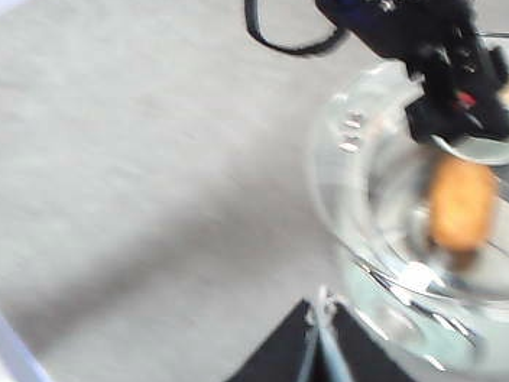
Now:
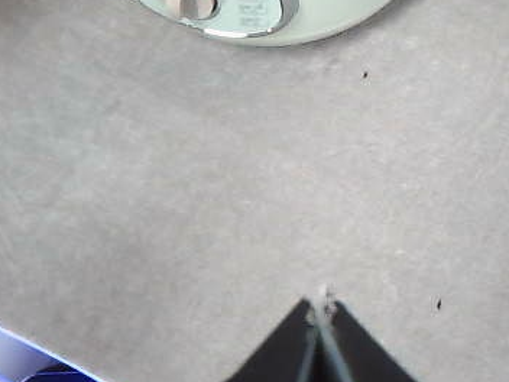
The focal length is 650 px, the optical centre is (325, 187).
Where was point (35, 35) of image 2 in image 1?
[271, 300]
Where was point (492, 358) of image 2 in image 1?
out of view
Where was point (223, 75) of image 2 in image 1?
hidden
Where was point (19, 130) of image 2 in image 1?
hidden
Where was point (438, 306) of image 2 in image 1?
out of view
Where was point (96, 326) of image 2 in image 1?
out of view
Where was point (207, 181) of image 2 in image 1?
out of view
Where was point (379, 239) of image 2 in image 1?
out of view
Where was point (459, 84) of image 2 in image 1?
out of view
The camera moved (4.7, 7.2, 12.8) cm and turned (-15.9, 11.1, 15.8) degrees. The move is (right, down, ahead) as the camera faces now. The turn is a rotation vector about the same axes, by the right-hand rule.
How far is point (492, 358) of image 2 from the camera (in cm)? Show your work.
In image 1: out of view, so can't triangulate
Depth ~ 40.1 cm
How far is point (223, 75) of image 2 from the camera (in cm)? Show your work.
In image 1: hidden, so can't triangulate
Depth ~ 45.7 cm
